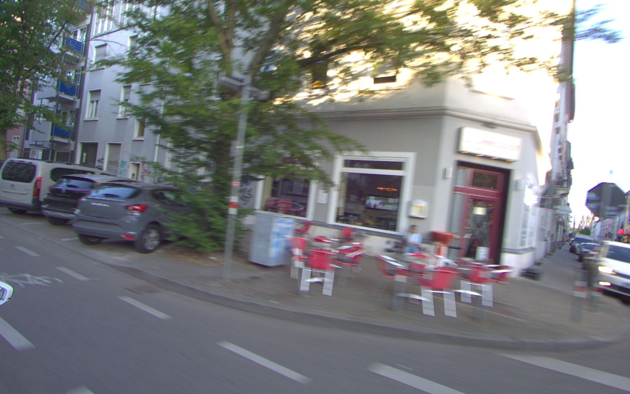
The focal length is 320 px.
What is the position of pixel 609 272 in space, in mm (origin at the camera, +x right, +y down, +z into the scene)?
(8737, 1914, 9659)

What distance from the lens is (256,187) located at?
13.3m

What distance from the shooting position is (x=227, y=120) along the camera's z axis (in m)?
6.23

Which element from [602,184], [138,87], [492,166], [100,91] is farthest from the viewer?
[100,91]

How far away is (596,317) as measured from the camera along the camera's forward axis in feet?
22.5

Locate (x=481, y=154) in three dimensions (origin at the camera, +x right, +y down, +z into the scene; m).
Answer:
(4.91, -1.47, 9.65)

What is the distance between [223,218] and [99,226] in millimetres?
2516

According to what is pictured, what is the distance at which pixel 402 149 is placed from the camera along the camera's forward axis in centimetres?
1020

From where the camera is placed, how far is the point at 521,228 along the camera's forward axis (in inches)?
411

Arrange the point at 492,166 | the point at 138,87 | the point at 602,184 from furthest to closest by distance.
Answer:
the point at 492,166
the point at 602,184
the point at 138,87

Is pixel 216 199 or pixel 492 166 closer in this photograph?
pixel 216 199

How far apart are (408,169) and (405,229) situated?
179 centimetres

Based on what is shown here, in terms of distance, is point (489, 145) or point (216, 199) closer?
point (216, 199)

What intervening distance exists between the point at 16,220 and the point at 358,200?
43.6 feet

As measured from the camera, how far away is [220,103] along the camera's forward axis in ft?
18.1

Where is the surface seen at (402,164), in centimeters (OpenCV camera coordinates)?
(312, -145, 1172)

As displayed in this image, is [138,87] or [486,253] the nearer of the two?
[138,87]

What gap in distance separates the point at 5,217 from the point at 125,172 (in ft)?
30.3

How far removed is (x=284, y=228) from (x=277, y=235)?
29 centimetres

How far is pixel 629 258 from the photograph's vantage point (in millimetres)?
11470

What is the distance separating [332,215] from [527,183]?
6.41 metres

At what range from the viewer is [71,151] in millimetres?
22165

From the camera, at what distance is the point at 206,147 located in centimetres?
677
